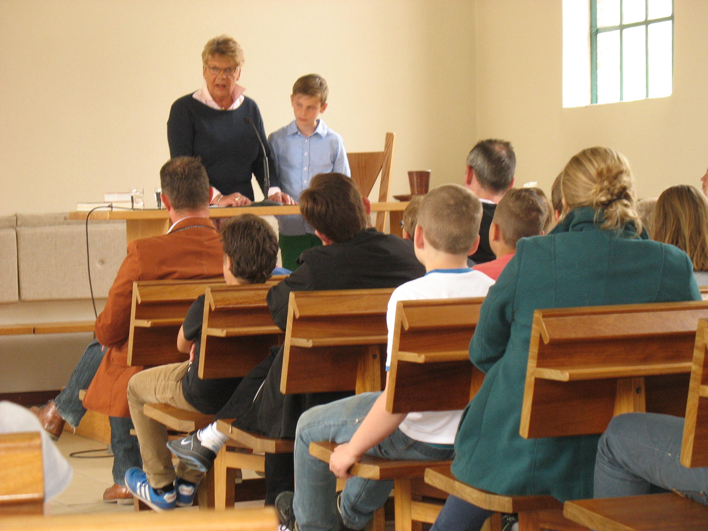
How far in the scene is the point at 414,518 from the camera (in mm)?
4370

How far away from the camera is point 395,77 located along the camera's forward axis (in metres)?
13.5

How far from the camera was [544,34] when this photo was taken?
12428 mm

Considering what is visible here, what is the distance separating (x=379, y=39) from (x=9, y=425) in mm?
11815

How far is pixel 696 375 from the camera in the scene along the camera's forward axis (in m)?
2.67

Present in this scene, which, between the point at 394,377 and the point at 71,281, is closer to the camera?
the point at 394,377

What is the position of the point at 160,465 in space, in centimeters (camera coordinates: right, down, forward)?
(-64, 65, 546)

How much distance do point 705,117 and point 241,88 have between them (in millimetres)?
3361

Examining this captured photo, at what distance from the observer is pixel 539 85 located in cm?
1260

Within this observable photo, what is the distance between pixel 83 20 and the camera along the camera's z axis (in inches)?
458

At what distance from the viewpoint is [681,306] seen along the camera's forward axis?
318cm

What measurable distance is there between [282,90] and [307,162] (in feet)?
13.8

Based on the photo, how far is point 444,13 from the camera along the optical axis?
13702 mm

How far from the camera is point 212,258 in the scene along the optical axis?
606 centimetres

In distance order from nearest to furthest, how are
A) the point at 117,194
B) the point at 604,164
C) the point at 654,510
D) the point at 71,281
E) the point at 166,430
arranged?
the point at 654,510 → the point at 604,164 → the point at 166,430 → the point at 117,194 → the point at 71,281

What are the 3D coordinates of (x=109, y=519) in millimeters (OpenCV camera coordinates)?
(-166, 172, 1127)

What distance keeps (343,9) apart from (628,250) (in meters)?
9.94

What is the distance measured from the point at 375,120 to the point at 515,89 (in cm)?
117

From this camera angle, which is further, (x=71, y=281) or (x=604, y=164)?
(x=71, y=281)

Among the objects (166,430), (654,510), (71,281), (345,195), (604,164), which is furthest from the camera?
(71,281)

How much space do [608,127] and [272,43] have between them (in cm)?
277

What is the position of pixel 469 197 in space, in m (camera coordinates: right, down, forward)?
(0.28, -0.16, 4.05)
